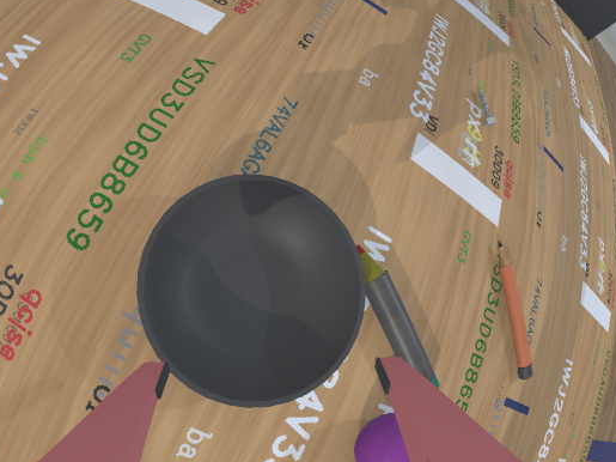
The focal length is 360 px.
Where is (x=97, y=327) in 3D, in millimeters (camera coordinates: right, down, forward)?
(-104, 49, 154)

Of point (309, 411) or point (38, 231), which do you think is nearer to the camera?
point (38, 231)

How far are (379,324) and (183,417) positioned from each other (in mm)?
125

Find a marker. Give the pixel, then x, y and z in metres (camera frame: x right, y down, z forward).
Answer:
(394, 317), at (0.050, 0.049, 0.200)

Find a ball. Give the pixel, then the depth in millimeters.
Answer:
[383, 451], 160 millimeters

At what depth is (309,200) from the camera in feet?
0.58

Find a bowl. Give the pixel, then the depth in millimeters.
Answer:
[251, 291], 185 millimeters

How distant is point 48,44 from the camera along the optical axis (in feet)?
0.56

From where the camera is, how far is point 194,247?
17.5cm

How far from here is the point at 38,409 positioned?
0.431ft

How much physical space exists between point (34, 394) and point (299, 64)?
263mm

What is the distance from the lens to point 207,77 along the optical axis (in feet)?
0.68

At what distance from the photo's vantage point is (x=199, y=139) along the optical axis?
19.6cm

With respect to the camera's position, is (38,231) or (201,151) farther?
(201,151)

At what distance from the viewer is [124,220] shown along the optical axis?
17.1 cm

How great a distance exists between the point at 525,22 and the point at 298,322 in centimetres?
56.8

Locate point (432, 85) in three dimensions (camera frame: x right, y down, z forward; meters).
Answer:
(0.110, -0.124, 0.285)

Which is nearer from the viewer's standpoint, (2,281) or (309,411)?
(2,281)

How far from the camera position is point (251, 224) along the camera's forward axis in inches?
7.42

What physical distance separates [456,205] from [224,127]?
17.8 cm
